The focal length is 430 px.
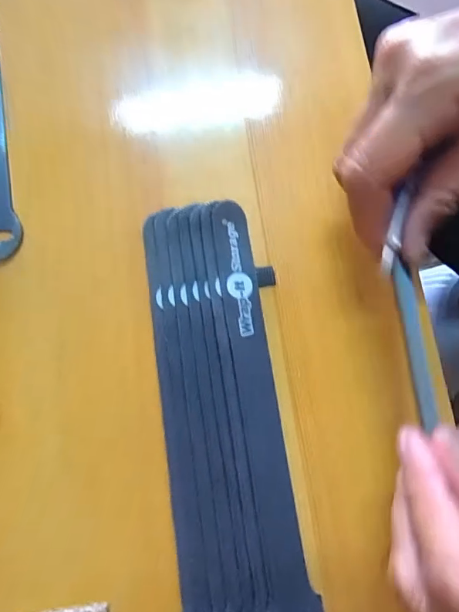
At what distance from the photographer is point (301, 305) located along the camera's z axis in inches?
8.37

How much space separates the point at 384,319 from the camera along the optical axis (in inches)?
8.33

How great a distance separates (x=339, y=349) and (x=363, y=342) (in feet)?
0.041

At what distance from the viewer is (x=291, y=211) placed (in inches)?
8.61

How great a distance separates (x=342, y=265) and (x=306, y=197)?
0.131 ft

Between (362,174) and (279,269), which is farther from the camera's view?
(279,269)

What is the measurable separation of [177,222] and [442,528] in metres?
0.160

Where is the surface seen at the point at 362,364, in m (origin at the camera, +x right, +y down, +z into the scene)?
(0.065, 0.027, 0.210)

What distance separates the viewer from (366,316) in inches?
8.35

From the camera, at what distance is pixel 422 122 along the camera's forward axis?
14.9 centimetres

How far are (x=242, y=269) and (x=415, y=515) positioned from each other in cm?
12.3

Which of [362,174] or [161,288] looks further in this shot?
[161,288]

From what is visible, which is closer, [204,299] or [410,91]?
[410,91]

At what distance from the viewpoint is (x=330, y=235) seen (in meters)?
0.218

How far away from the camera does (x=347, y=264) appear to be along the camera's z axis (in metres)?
0.216

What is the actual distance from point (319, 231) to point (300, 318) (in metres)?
0.046

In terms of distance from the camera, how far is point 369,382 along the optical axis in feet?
0.686

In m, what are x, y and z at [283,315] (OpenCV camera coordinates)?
(0.027, 0.004, 0.212)

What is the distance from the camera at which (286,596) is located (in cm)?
19.3

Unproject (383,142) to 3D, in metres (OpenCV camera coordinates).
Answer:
(0.057, -0.061, 0.155)
